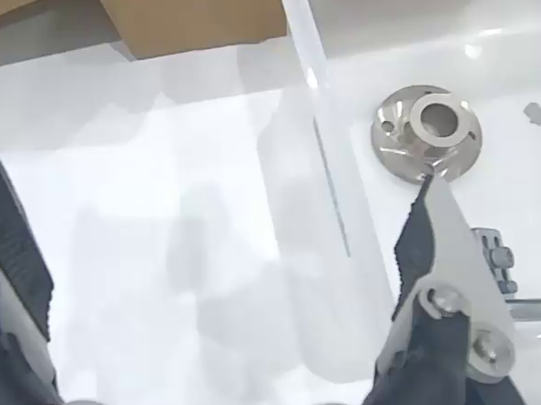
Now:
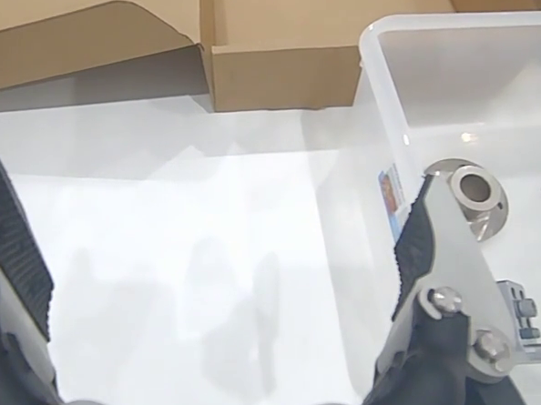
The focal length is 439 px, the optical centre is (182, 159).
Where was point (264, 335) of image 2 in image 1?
[199, 311]
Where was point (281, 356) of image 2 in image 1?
[219, 333]
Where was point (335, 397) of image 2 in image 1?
[280, 373]
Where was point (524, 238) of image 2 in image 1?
[501, 173]
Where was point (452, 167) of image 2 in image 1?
[412, 97]
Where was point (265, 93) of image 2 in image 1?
[186, 30]
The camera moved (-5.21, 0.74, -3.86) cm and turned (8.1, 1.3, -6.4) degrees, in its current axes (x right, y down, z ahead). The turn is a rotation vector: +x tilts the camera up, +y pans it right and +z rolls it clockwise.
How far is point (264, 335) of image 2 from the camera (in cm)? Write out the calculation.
Same point in image 1: (199, 311)
Lens distortion: small
With the camera's turn undone = (199, 311) rotated by (-8.1, -1.3, 6.4) degrees = (168, 385)
Shift in x = 168 - 264 = -96 px
Pixels from centre = 168 - 182 = -14 px
Depth = (focal length * move right - pixels from centre * move ahead) / shift = (439 * (-5.21) - (-14) * (-3.86)) / (-96) = (-2287.19 - 54.04) / (-96) = -2341.23 / (-96) = 24.4 cm
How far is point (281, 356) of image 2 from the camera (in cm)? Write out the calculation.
Same point in image 1: (219, 333)
Lens distortion: small
With the camera's turn undone = (219, 333) rotated by (-8.1, -1.3, 6.4) degrees = (187, 412)
Shift in x = 187 - 281 = -94 px
Pixels from centre = 187 - 182 = 5 px
Depth = (focal length * move right - pixels from centre * move ahead) / shift = (439 * (-5.21) - 5 * (-3.86)) / (-94) = (-2287.19 - (-19.3)) / (-94) = -2267.89 / (-94) = 24.1 cm
